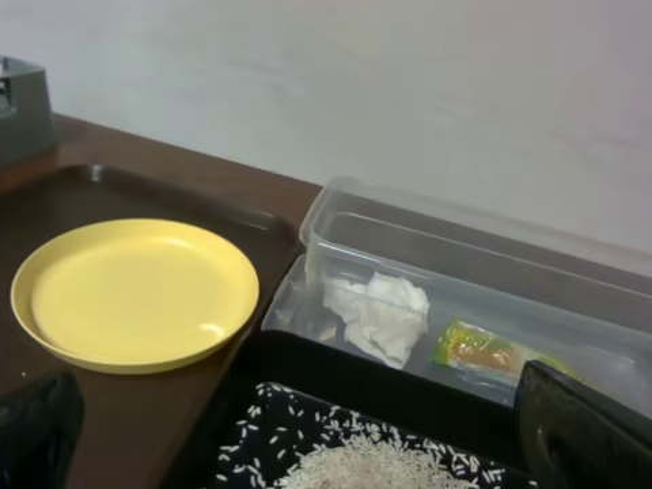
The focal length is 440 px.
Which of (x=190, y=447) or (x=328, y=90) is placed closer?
(x=190, y=447)

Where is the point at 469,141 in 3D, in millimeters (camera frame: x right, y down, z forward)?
(178, -129, 567)

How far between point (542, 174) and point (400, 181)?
0.566 feet

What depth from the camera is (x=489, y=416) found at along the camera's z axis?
0.933 feet

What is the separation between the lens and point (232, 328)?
330 millimetres

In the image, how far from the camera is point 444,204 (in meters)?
0.603

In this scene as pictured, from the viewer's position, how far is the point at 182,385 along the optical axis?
0.944 ft

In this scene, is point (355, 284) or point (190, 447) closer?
point (190, 447)

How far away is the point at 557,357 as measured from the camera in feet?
1.315

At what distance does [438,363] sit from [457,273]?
103 millimetres

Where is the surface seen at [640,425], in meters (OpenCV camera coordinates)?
(0.046, 0.027, 0.069)

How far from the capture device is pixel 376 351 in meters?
0.337

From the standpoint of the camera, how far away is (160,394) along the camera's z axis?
0.278m

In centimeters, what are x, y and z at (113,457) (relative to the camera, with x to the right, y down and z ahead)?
(-11.9, 11.9, 23.6)

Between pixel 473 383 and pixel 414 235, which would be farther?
pixel 414 235

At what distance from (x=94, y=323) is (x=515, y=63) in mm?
513

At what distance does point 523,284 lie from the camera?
40.6 cm

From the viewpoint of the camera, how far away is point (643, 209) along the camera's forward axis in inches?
22.02

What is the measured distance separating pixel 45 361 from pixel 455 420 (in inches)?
10.72

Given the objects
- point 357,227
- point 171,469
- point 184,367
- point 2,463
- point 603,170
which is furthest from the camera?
point 603,170

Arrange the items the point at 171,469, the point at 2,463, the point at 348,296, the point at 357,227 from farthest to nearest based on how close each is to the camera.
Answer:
the point at 357,227, the point at 348,296, the point at 171,469, the point at 2,463

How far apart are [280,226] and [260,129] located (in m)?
0.199

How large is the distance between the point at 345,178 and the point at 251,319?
15.1 cm
